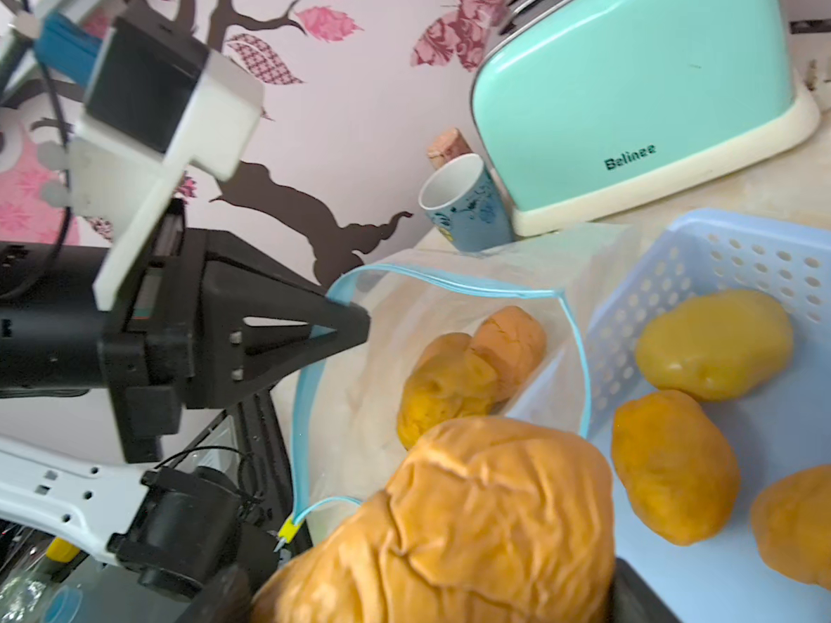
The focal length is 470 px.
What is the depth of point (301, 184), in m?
0.651
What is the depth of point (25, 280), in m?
0.183
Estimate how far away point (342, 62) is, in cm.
61.1
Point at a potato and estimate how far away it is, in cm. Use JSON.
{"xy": [423, 574], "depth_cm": 7.4}
